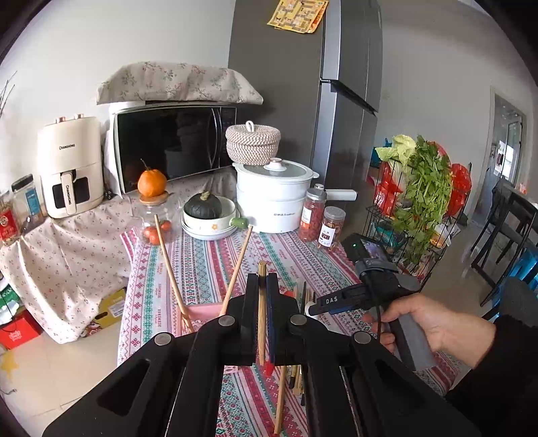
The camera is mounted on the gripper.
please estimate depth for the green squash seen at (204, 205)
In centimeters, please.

Roughly 54.2 cm.

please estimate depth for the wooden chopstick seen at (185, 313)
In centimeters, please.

Roughly 25.3 cm.

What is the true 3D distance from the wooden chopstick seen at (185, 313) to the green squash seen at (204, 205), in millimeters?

Roughly 343 mm.

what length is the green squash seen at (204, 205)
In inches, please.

Somewhere around 4.2 in.

